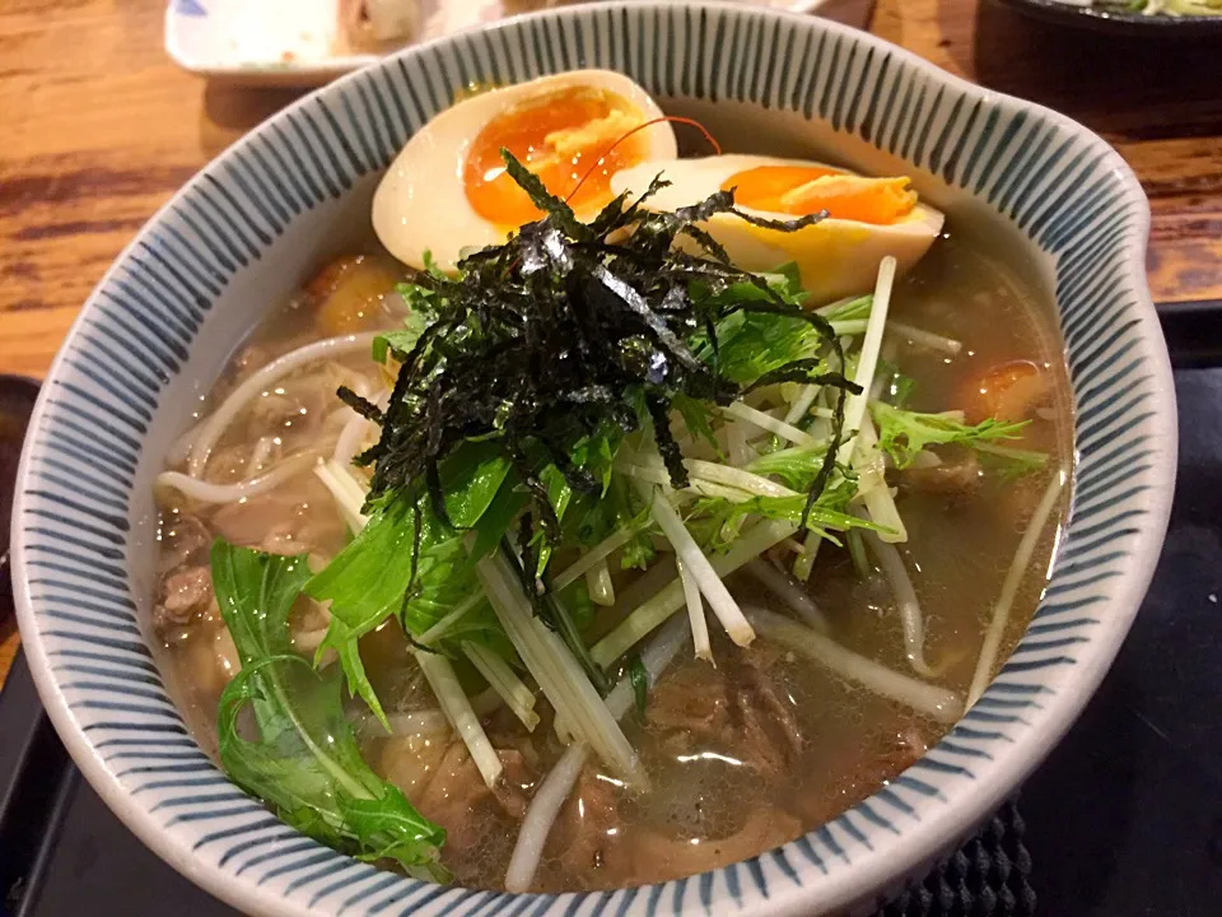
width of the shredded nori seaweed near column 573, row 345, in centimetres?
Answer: 7.7 centimetres
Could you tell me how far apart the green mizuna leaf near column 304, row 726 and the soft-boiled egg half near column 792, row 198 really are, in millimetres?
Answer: 121 millimetres
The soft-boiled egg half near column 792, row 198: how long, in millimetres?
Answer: 56 millimetres
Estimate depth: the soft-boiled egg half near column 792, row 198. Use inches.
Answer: 10.1 inches
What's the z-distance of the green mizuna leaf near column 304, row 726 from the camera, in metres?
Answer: 0.226 metres
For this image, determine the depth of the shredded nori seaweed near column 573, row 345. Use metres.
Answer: 0.216 metres
